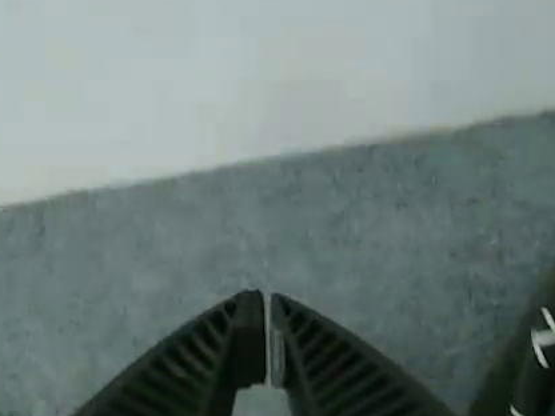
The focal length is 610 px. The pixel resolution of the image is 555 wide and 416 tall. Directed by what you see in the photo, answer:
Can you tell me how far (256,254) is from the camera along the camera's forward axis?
0.413 meters

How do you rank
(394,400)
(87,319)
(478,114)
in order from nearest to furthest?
(394,400), (87,319), (478,114)

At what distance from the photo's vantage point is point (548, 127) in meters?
0.490

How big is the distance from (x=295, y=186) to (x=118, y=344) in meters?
0.165

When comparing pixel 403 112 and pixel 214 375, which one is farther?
pixel 403 112

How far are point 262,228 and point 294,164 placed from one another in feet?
0.201

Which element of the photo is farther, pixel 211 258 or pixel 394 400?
pixel 211 258

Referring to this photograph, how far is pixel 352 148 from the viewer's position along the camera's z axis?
46.6cm

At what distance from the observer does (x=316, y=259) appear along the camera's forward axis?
413 millimetres

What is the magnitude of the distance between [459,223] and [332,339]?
0.342 metres

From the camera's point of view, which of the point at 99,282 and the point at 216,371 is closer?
the point at 216,371

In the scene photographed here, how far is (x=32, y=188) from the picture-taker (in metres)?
0.485

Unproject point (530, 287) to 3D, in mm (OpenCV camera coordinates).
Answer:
(171, 54, 409)

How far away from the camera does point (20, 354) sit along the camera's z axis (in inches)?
14.58

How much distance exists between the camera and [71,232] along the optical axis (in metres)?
0.415

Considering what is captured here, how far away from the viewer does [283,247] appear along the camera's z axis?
0.416m

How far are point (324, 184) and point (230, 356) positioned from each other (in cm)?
33.9

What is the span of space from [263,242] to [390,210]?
0.314ft

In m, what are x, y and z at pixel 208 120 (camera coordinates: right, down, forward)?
(-0.055, -0.070, 0.485)

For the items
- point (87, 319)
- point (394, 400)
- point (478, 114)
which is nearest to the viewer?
point (394, 400)

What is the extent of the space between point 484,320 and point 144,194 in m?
0.247

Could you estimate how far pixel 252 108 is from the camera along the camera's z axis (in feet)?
1.604

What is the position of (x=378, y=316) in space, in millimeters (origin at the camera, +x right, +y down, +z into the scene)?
(65, 70, 392)
